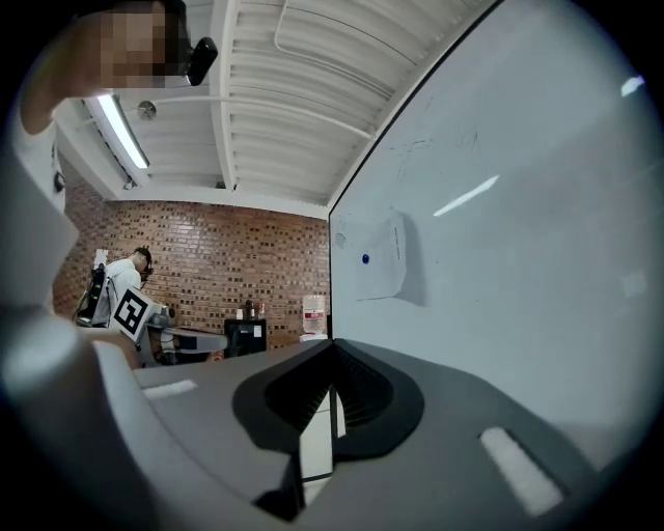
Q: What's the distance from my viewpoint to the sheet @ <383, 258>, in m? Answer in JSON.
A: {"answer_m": 0.358}
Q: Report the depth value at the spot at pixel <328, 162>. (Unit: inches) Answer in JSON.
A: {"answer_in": 62.3}
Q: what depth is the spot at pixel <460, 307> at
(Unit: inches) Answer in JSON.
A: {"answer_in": 7.0}
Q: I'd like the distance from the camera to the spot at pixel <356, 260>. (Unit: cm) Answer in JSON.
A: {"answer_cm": 48.8}
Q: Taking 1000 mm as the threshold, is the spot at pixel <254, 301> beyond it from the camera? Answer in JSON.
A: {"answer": true}
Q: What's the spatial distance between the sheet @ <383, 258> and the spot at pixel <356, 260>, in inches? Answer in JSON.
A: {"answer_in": 5.4}
